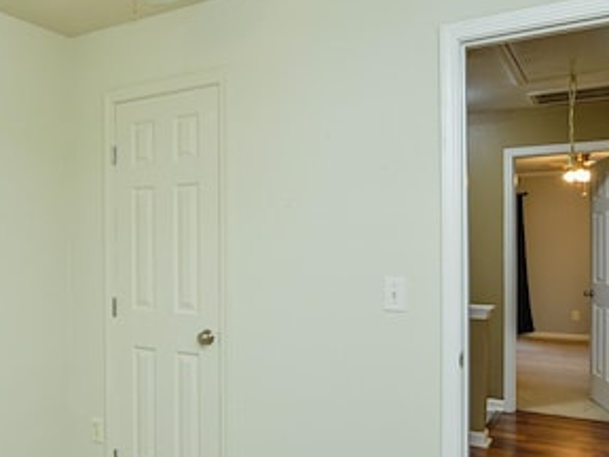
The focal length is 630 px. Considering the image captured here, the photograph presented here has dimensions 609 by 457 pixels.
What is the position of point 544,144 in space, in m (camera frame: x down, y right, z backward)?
(-0.66, 1.85, -5.56)

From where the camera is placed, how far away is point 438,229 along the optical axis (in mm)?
2419

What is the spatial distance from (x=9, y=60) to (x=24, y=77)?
11 centimetres

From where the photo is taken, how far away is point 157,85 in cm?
297

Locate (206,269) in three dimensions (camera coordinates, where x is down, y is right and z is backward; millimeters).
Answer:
(191, -463, -2849)

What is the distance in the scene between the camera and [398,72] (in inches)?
98.6

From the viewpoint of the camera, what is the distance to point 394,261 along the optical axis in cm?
249

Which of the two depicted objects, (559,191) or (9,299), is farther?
(559,191)

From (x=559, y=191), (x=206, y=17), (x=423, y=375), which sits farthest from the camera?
(x=559, y=191)

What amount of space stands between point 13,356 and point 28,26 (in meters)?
1.66

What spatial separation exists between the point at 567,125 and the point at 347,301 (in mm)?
3672

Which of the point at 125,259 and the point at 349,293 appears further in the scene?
the point at 125,259

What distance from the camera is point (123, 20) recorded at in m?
3.03

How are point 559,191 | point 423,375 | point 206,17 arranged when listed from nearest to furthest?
point 423,375 < point 206,17 < point 559,191

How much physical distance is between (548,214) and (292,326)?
8711 millimetres

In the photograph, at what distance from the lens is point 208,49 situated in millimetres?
2858

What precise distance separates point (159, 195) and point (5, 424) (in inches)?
53.0

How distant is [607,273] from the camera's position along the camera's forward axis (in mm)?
5920

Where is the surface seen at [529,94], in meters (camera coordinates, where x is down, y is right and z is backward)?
(-0.99, 1.60, -5.12)

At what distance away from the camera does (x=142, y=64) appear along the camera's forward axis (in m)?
3.03

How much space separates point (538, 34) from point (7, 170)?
229cm

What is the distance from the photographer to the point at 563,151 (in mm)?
5460

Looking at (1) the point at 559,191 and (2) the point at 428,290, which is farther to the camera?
(1) the point at 559,191
